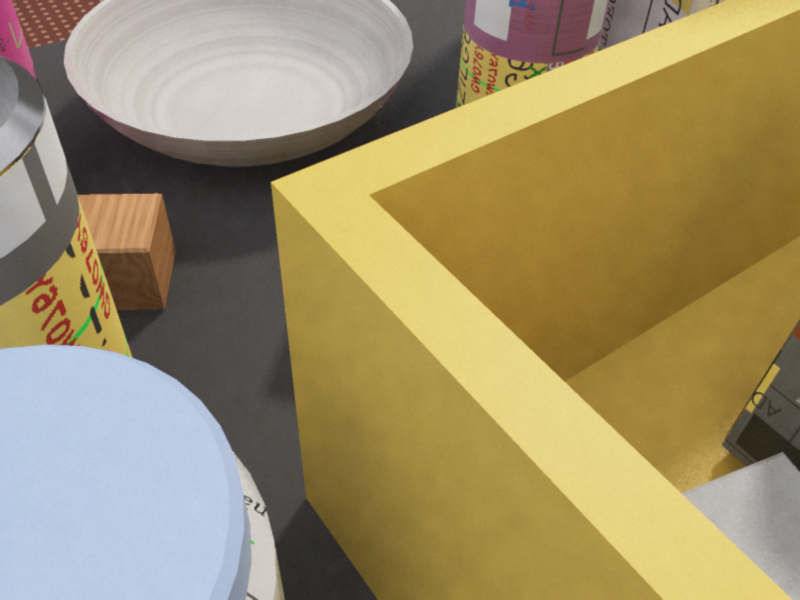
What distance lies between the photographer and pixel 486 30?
0.30m

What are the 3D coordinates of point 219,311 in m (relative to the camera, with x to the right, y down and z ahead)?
(-0.065, 0.004, 0.294)

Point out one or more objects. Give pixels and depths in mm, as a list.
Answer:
- bowl [238,73]: 395 mm

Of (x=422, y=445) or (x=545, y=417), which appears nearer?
(x=545, y=417)

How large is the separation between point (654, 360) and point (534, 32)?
0.402 ft

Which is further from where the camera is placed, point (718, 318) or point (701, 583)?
point (718, 318)

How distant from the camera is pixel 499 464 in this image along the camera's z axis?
0.412 ft

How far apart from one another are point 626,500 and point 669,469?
0.494ft

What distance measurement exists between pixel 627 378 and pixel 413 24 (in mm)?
250

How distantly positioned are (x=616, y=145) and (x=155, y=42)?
26.6cm

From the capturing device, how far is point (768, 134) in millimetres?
247

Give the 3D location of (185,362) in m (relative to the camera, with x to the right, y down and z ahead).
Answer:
(-0.073, 0.021, 0.278)

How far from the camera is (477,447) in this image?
13.0 cm

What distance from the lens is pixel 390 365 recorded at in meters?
0.14

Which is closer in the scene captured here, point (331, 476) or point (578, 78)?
point (578, 78)

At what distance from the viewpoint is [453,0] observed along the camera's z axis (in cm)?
45.9

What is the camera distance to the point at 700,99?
209 mm

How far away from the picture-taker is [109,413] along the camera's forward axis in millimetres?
135
